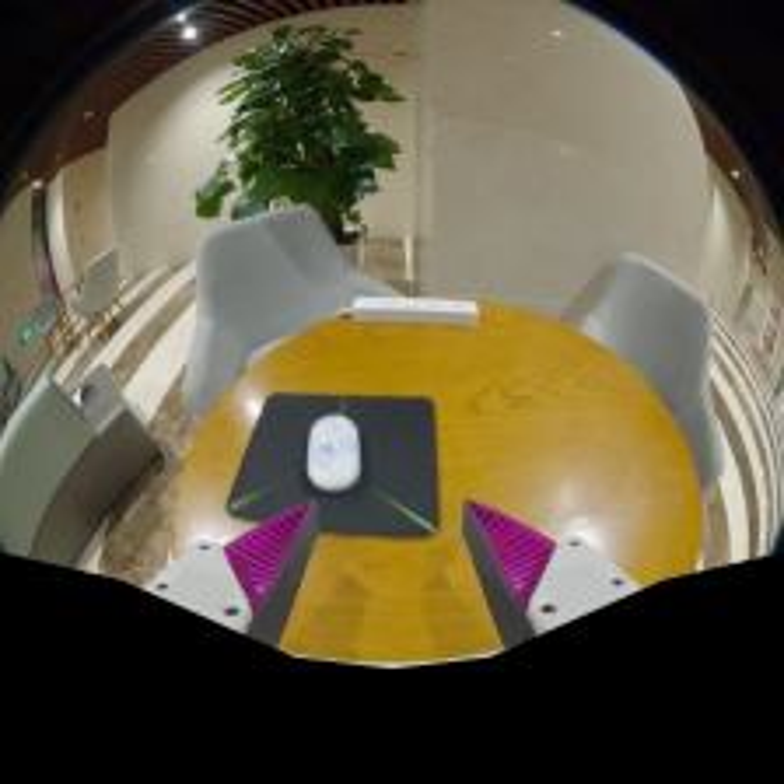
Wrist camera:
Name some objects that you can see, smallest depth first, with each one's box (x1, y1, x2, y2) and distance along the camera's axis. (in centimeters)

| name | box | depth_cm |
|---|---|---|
| black mouse pad | [228, 396, 438, 539] | 32.6 |
| white computer mouse | [304, 413, 360, 494] | 34.2 |
| white power strip | [350, 298, 480, 326] | 55.8 |
| gray chair | [182, 206, 402, 416] | 99.4 |

